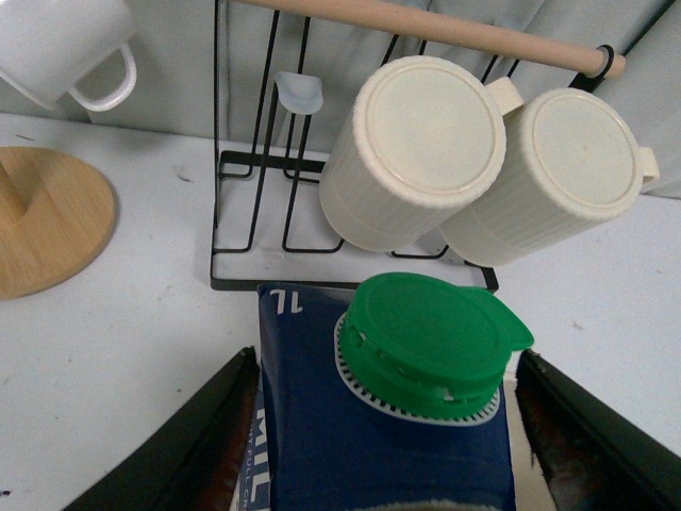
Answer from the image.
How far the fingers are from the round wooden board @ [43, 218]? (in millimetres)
271 millimetres.
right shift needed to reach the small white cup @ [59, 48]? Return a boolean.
False
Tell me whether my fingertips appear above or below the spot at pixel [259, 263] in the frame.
In the frame, the fingertips are below the spot at pixel [259, 263].
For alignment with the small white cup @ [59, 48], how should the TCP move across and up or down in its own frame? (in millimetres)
Aligning the claw with the small white cup @ [59, 48] in the gripper frame takes 142 millimetres left and 57 millimetres up.
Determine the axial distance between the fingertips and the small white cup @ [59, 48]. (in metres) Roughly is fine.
Something like 0.15 metres.
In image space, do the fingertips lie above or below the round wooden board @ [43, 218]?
The fingertips appear below the round wooden board @ [43, 218] in the picture.
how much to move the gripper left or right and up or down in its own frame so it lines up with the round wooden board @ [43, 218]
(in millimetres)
It's 203 millimetres left and 44 millimetres down in the gripper's frame.
